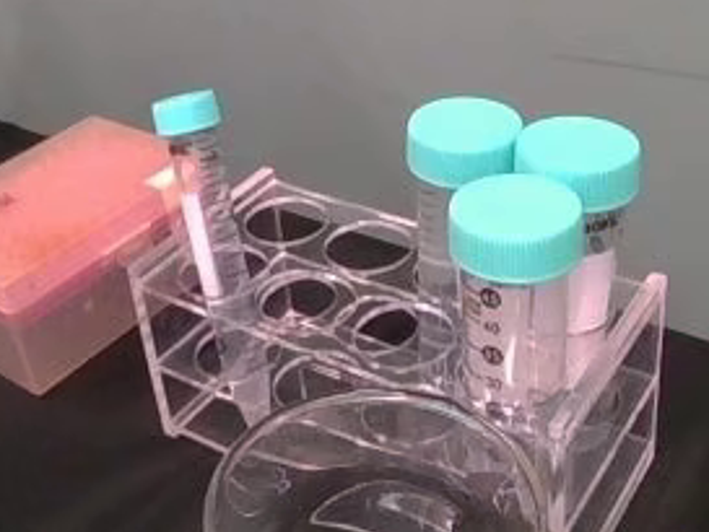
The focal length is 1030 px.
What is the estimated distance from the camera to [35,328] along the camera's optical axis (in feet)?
1.272

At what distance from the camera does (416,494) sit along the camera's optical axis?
0.155 meters

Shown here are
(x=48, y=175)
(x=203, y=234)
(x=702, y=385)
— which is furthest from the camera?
(x=48, y=175)

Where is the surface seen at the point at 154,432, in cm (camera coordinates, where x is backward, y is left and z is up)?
(-38.6, 7.5, -6.1)

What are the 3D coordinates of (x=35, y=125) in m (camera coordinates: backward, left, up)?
(-1.110, 0.356, 0.156)

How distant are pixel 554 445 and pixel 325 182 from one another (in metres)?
0.625

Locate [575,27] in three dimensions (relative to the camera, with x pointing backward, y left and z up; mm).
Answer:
(-673, -146, 159)

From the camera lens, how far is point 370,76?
2.611ft

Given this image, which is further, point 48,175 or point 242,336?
point 48,175

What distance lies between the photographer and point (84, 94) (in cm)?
102.2

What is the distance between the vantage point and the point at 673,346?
39.7cm

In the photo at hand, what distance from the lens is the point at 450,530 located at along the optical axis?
0.154 meters

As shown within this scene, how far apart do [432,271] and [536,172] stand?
5.9cm

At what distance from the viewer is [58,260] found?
0.390 metres

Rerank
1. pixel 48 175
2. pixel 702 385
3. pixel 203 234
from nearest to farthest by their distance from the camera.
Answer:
pixel 203 234 < pixel 702 385 < pixel 48 175

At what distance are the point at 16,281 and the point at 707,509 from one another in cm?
25.1

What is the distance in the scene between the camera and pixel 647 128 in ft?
2.249

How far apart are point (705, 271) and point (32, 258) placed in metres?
0.496

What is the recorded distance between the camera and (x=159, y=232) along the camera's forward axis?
424mm

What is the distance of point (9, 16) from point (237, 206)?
76.5 centimetres

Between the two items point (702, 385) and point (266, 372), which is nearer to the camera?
point (266, 372)

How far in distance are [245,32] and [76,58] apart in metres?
0.241
